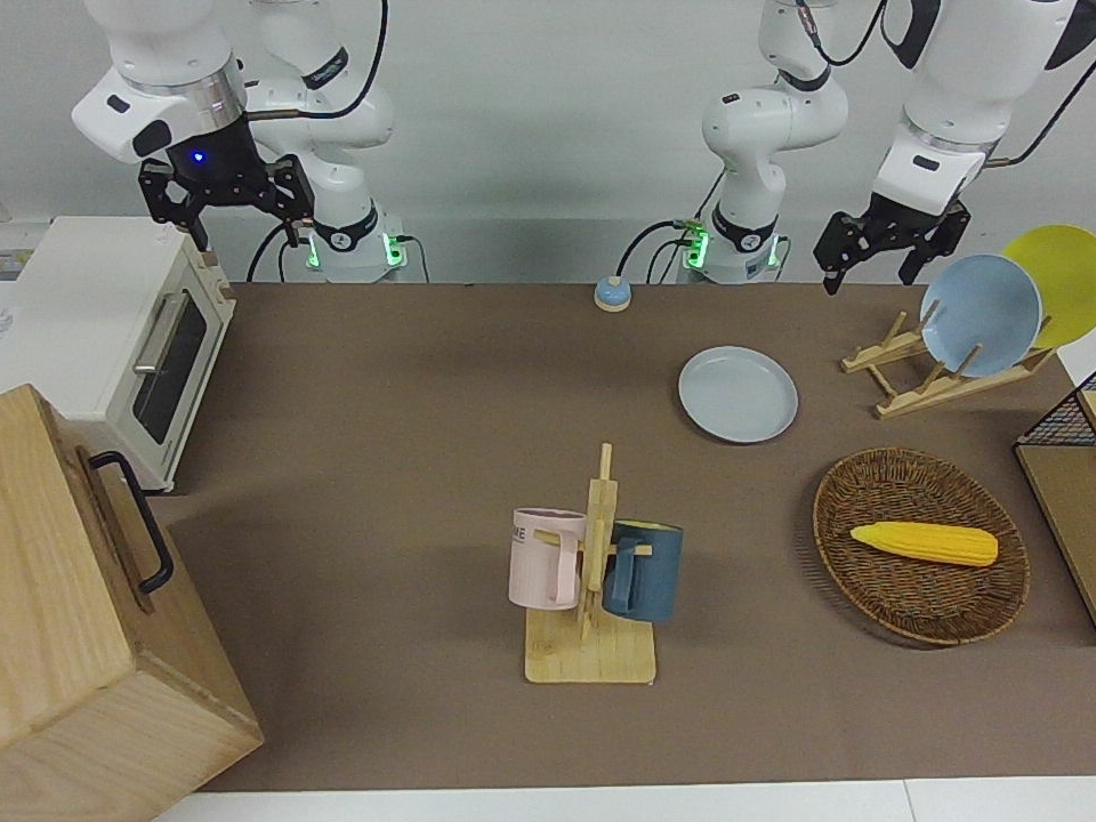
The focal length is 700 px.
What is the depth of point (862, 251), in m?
0.735
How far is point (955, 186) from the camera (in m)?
0.601
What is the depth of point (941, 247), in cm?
75.9
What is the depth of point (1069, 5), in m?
0.514
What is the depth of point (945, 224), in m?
0.732
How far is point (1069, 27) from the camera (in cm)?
59.5
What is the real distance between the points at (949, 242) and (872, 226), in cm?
10.6
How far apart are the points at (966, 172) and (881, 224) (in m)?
0.105
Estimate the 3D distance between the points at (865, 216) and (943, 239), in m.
0.116
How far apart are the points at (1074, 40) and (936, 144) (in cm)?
14.5
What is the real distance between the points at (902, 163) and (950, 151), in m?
0.039
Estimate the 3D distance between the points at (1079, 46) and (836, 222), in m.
0.235
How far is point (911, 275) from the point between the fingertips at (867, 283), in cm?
4.7
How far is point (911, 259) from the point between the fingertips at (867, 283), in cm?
5.1
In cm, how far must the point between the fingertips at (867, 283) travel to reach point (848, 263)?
7.2
